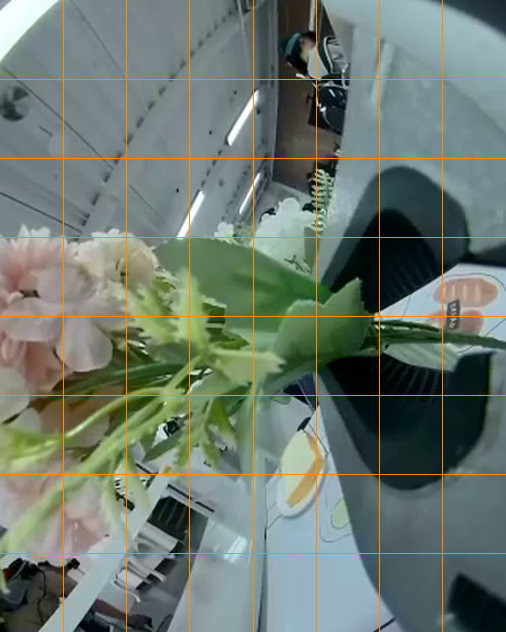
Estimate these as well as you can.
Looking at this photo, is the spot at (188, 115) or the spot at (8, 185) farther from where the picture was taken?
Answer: spot at (188, 115)
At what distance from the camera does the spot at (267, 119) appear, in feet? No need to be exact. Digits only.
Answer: 14
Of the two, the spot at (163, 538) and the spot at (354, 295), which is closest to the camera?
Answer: spot at (354, 295)
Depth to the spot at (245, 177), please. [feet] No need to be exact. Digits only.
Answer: 15
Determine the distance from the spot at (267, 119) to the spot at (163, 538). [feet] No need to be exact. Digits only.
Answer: 25
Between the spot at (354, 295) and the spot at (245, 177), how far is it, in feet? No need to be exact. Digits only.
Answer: 18
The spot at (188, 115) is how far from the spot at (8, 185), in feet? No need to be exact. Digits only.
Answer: 8
